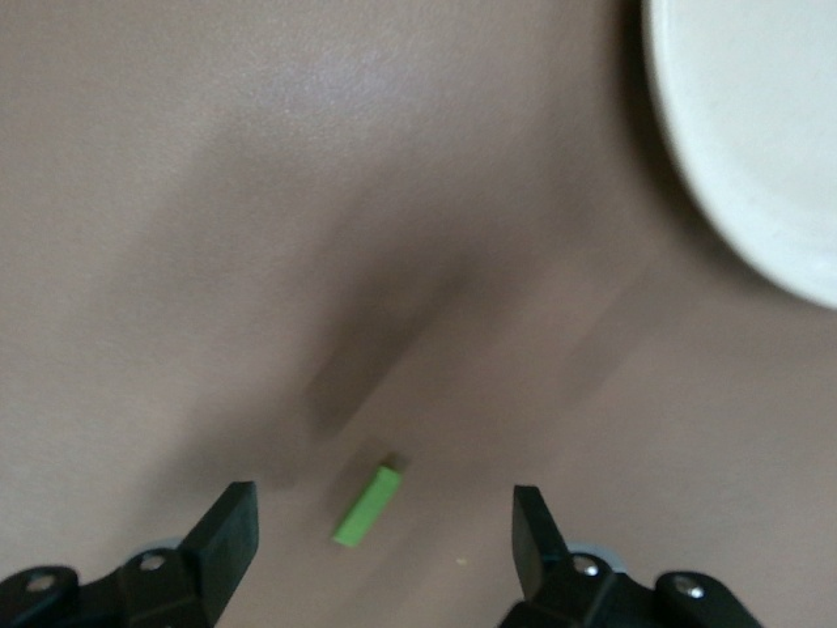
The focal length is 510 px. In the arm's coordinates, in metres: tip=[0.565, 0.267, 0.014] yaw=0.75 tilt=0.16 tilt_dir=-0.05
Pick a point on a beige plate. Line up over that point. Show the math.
Beige plate: pixel (759, 144)
Spot straight below the gripper: (385, 471)
Offset right in the picture ≈ 0.125 m
Offset up in the picture ≈ 0.112 m
Picture right, in the arm's axes = (cos(yaw), sin(yaw)) = (cos(0.75), sin(0.75)) = (0.732, 0.682)
Picture up, in the arm's axes = (-sin(yaw), cos(yaw)) = (-0.682, 0.732)
Move = offset right × picture right + offset up × picture up = 0.125 × (0.732, 0.682) + 0.112 × (-0.682, 0.732) = (0.015, 0.167) m
New position = tip + move = (0.565, 0.267) + (0.015, 0.167) = (0.580, 0.434) m
Length of the move = √(0.015² + 0.167²) = 0.168 m
Lined up to begin with (within 0.02 m)? 0.168 ≥ 0.02, so no
